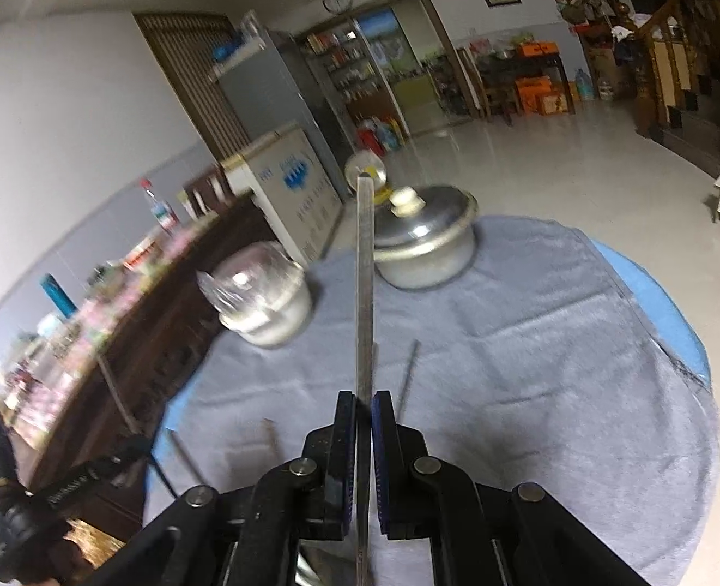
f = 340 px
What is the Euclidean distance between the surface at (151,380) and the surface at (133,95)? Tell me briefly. Close to 84.7 in.
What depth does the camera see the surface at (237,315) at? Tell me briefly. Roughly 21.7 in.
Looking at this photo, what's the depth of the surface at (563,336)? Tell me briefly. Around 14.1 in.
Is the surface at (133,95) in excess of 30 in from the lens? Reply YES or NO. YES
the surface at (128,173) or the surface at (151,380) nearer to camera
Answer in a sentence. The surface at (151,380) is in front.
